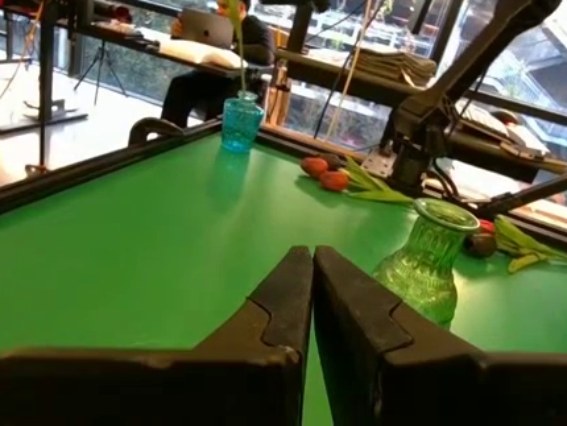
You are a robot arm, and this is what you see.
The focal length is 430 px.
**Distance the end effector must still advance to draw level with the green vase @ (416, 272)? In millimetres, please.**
about 203 mm

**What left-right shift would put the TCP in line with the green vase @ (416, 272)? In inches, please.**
right: 4.1 in

